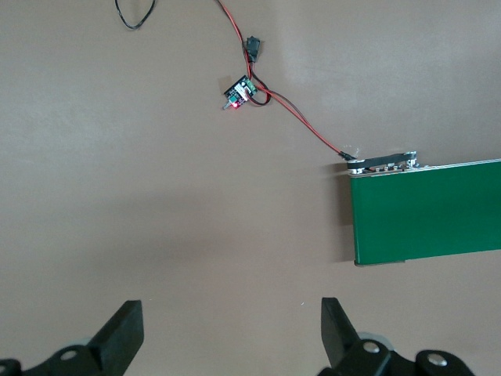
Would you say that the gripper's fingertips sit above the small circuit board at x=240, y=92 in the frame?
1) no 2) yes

1)

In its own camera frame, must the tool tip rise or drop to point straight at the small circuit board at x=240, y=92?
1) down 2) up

2)

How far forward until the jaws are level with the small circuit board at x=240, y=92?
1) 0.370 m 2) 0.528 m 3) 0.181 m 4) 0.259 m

1)

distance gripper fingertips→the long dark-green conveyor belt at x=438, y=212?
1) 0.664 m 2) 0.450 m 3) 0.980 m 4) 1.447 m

2)

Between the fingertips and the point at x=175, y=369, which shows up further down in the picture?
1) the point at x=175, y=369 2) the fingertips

1)

